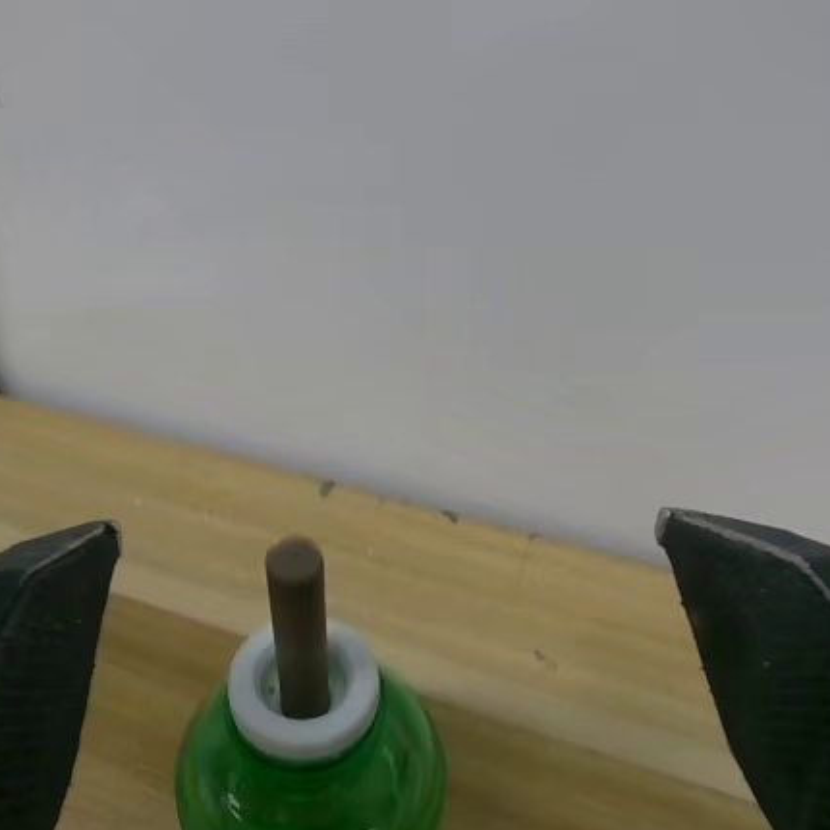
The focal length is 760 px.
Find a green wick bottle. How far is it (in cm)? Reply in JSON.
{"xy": [311, 773], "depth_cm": 10.3}
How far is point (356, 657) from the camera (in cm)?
10.8
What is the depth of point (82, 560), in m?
0.09
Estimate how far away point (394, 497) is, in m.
0.21
